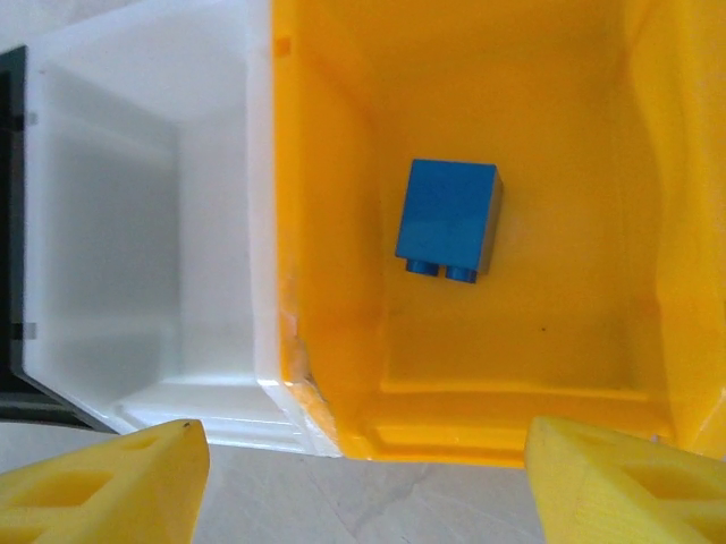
Operator check: the blue brick near (452,197) left or right of TCP? Reply in plain English.
I'm going with right.
Where's the orange-yellow bin near (593,99) relative to you, gripper frame, all three ways? Reply in plain English.
Approximately 9.2cm right, 5.7cm up and 12.2cm forward.
wrist view, how much up or down to line the jaws with the blue brick near (452,197)? Reply in plain English.
Offset is 2.5cm up.
Need depth of the blue brick near (452,197) from the camera. Reply in plain English.
Maybe 16.3cm.
